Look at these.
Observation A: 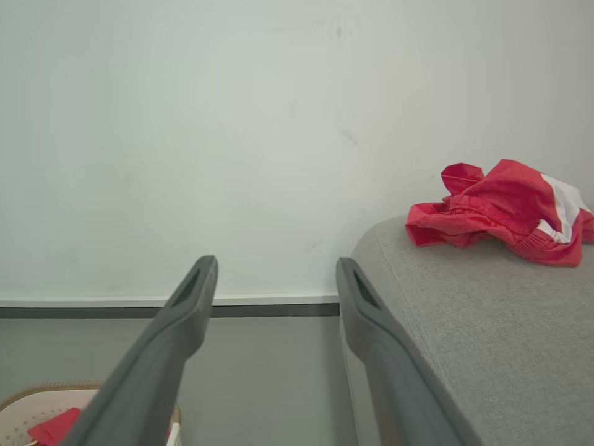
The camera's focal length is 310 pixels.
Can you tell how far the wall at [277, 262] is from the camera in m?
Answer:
About 0.682 metres from the camera.
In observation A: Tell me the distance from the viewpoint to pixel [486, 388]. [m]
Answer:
About 0.222 metres.
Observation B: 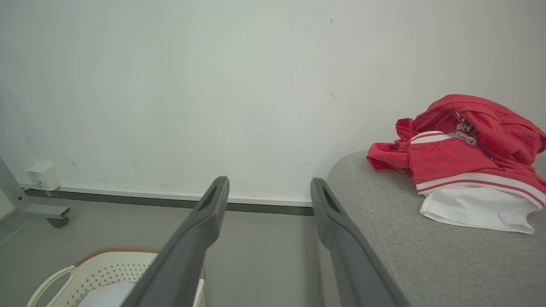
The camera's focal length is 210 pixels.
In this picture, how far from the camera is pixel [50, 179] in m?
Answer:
It's 0.749 metres away.
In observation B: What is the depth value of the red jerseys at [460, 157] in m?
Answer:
0.277 metres or so.
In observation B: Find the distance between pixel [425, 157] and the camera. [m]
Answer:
It's about 0.295 metres away.
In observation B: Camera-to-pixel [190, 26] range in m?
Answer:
Depth: 0.489 metres.
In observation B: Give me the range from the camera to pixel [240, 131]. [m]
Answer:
Depth: 0.620 metres.
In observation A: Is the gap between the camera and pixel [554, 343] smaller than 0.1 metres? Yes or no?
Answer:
no
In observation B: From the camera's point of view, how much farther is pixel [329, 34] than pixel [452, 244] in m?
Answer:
It's 0.239 metres farther away.
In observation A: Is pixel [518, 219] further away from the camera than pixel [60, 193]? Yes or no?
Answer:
no
